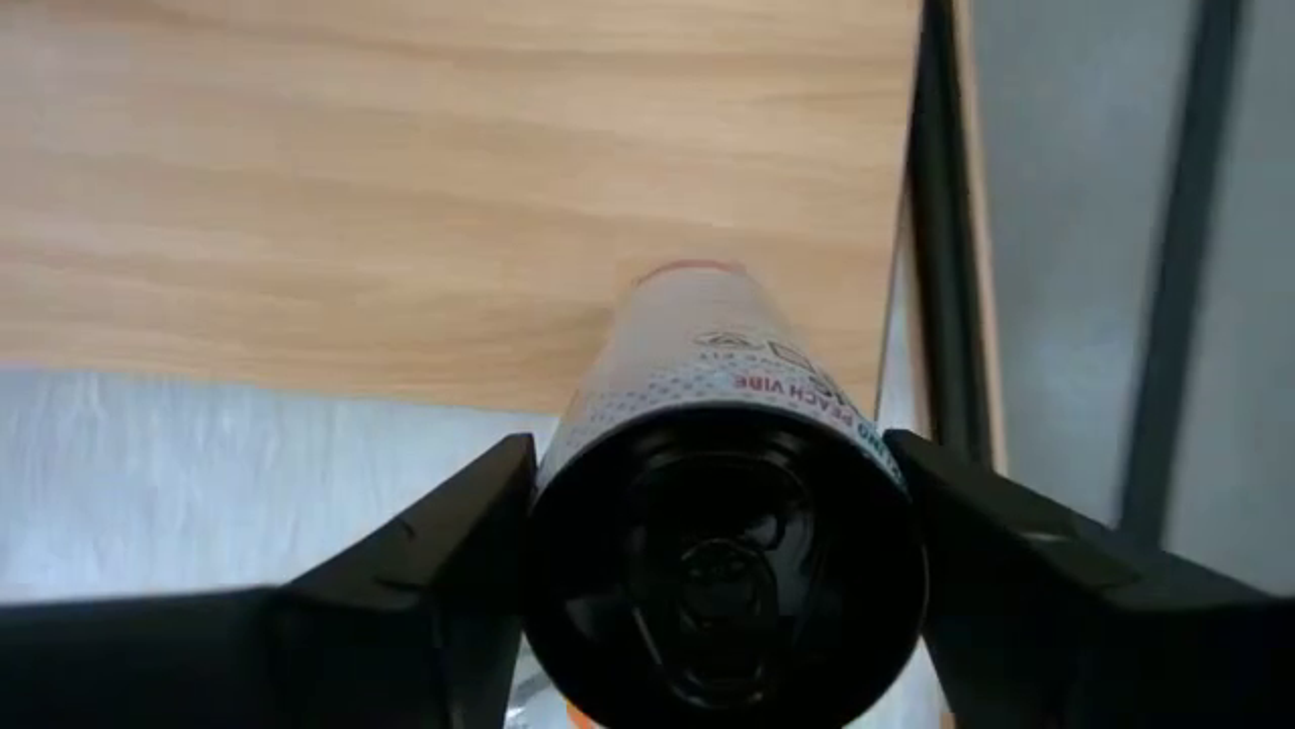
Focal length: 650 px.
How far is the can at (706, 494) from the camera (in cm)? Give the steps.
Physical size ≈ 4.8 cm
Opposite edges: (539, 494), (907, 494)
Apparent size = 907 − 539 = 368 px
Distance from the camera = focal length × physical size / apparent size = 650 × 4.8 / 368 = 8.5 cm
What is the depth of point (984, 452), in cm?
30.9
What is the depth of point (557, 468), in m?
0.09
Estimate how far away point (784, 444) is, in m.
0.09
